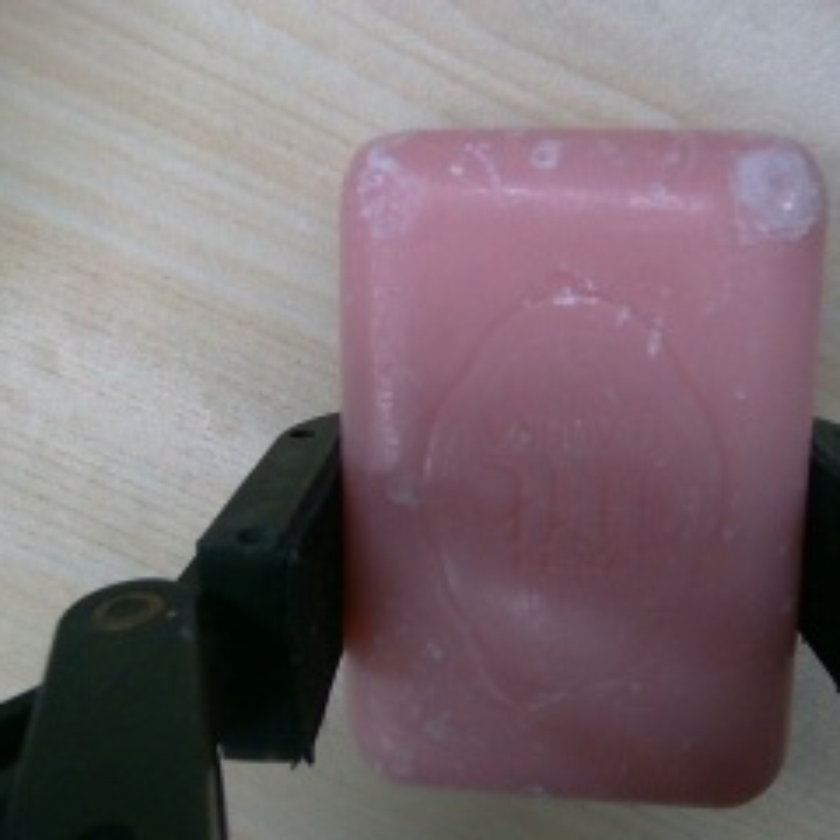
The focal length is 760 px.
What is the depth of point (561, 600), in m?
0.081
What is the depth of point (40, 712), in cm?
5.6
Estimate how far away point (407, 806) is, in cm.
12.2
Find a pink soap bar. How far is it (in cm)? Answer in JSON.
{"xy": [582, 267], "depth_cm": 7.4}
